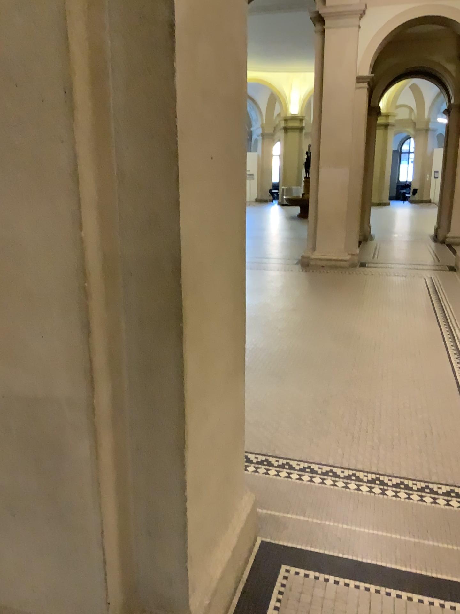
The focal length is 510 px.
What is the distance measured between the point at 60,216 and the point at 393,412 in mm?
2895

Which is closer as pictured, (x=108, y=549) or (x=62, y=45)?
(x=62, y=45)

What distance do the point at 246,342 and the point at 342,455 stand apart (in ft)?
6.50

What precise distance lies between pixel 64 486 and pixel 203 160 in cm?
101

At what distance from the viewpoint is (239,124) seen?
1757 millimetres

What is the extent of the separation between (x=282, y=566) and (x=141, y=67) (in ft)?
6.34

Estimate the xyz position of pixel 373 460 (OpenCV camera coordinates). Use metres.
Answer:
(0.83, 0.91, 2.92)

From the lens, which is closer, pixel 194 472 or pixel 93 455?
pixel 93 455

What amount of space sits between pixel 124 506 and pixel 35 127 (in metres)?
1.08

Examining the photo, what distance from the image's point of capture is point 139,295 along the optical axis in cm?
142

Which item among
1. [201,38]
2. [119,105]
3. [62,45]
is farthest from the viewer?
[201,38]

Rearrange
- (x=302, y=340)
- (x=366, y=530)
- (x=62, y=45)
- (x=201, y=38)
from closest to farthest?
(x=62, y=45) → (x=201, y=38) → (x=366, y=530) → (x=302, y=340)

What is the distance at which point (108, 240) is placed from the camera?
133cm

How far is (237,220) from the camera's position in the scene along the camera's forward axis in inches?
72.7

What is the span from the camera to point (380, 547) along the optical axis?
2240 millimetres

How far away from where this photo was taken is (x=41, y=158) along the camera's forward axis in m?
1.20

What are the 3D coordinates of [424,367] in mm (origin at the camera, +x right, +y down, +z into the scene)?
(1640, 560, 4297)

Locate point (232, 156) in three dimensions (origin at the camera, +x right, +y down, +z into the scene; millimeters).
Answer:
(12, -494, 1752)

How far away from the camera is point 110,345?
1411 millimetres

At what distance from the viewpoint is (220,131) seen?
5.34ft

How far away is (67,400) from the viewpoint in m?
1.35

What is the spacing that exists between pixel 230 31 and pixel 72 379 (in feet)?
3.90

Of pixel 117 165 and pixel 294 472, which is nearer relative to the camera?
pixel 117 165
